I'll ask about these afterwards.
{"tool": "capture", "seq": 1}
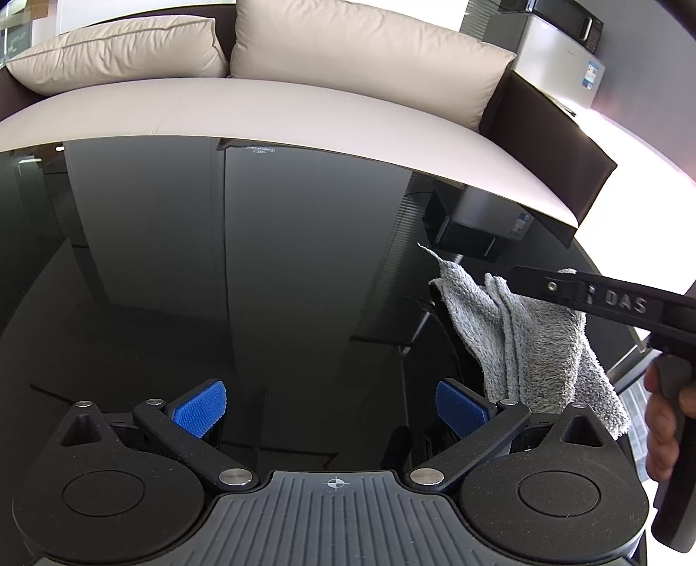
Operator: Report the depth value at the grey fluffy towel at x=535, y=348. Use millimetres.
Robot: 180
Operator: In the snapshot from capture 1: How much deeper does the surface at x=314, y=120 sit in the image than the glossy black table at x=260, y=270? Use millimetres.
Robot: 347
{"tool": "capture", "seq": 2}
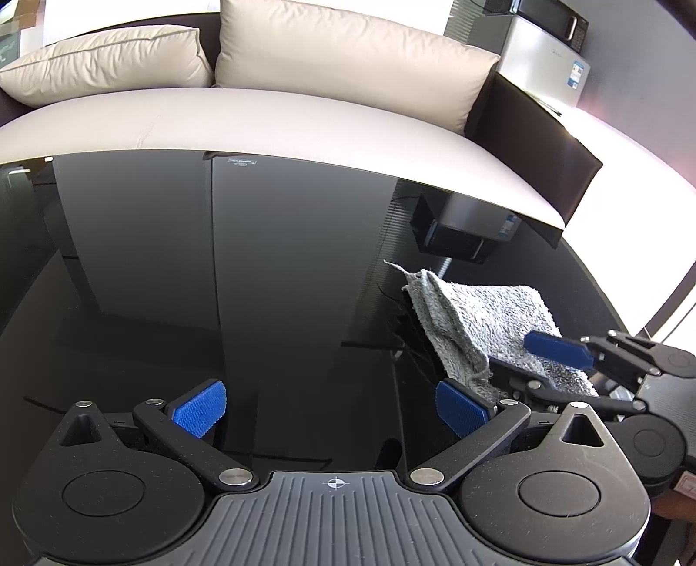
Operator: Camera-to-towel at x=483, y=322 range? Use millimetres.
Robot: 221
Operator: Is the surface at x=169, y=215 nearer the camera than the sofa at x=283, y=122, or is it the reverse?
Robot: surface at x=169, y=215
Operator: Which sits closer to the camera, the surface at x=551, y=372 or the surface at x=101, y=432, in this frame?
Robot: surface at x=101, y=432
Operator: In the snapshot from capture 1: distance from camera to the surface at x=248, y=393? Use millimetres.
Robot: 163
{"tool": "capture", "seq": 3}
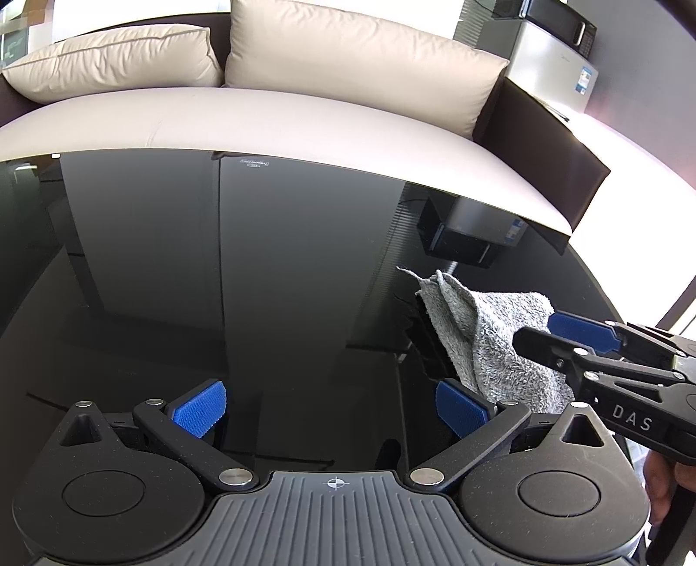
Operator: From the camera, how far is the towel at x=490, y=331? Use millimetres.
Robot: 197
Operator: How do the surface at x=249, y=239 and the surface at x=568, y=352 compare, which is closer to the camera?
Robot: surface at x=568, y=352
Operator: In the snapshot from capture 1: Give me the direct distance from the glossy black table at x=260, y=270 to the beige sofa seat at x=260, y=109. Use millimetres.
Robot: 532
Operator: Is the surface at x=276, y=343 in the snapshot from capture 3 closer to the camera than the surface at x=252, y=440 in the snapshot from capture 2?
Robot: no
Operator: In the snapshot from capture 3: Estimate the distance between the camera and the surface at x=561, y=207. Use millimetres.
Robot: 709
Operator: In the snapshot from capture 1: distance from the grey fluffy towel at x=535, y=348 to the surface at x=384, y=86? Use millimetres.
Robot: 1010
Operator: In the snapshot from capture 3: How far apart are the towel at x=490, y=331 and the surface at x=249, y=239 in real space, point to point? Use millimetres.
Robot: 201
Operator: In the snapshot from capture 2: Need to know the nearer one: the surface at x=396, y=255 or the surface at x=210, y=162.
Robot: surface at x=396, y=255
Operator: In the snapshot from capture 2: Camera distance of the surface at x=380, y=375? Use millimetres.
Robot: 197
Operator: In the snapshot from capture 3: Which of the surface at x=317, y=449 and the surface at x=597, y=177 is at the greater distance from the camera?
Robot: surface at x=597, y=177
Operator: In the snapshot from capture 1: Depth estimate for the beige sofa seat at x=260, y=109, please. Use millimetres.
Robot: 581
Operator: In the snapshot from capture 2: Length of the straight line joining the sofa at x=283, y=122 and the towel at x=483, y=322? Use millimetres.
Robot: 584
